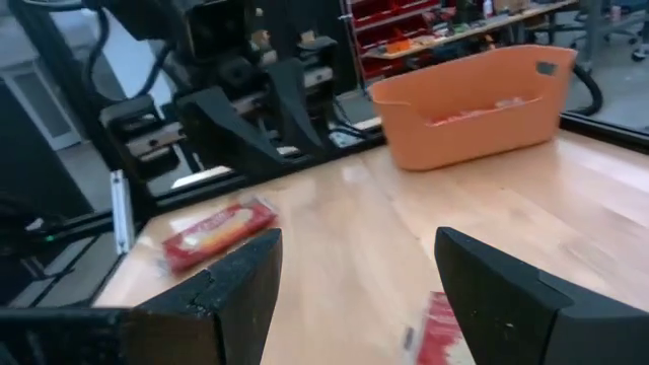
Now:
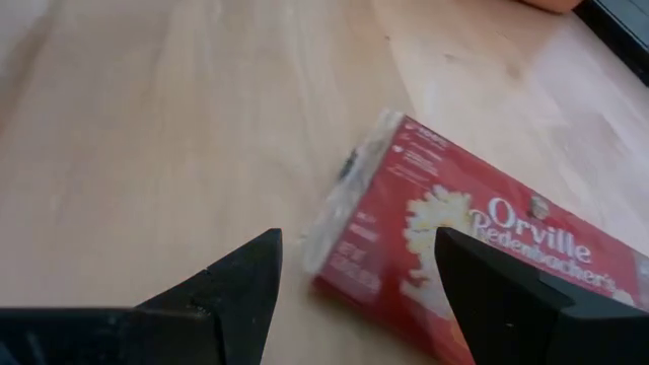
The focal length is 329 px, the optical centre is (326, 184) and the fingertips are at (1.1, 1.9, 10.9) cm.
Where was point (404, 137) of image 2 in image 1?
[435, 307]
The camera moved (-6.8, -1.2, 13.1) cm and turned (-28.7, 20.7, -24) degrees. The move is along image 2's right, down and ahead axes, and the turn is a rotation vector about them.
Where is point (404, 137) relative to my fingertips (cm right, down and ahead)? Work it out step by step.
Match in image 1: (435, 307)
Lens distortion: small
Without the rotation = (435, 307) rotated by (28.7, -20.7, 24) degrees = (290, 144)
Parallax in x = 290 - 404 = -114 px
Pixels from centre = 290 - 326 = -36 px
Depth = (focal length · move right - pixels from centre · move ahead) / parallax = (329 · (-6.8) - (-36) · 13.1) / (-114) = (-2237.2 - (-471.6)) / (-114) = -1765.6 / (-114) = 15.5 cm
Right of the camera = (x - centre x) · depth / focal length = (404 - 326) · 15.5 / 329 = 3.7 cm
Down from the camera = (y - centre y) · depth / focal length = (137 - 184) · 15.5 / 329 = -2.2 cm
From the fingertips = (right, down, depth) - fingertips = (3.7, -2.2, 15.5) - (1.1, 1.9, 10.9) = (2.6, -4.1, 4.6) cm
If I closed now, would that point be between the fingertips? no
